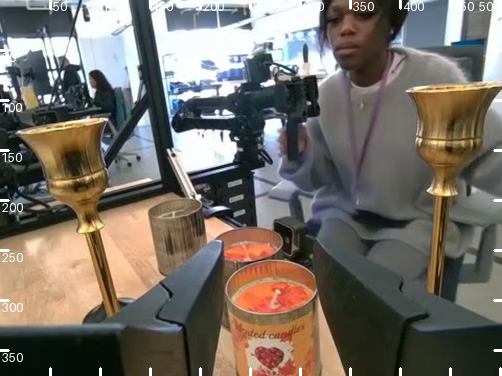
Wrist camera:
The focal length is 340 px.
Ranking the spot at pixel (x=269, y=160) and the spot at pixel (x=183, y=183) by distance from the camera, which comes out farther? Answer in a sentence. The spot at pixel (x=269, y=160), it's more distant.
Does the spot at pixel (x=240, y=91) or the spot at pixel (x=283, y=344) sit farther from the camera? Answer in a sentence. That would be the spot at pixel (x=240, y=91).
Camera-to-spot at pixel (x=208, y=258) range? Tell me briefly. Roughly 8.8 cm.
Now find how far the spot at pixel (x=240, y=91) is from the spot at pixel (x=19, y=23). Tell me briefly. Around 439.8 cm.
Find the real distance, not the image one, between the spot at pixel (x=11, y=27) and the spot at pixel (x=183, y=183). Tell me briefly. Around 453.4 cm, point to point.
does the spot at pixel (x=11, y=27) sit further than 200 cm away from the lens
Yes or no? yes
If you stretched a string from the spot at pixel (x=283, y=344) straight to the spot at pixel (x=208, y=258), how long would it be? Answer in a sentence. It's about 19.7 cm.
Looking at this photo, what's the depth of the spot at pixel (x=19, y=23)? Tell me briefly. 388.5 cm.
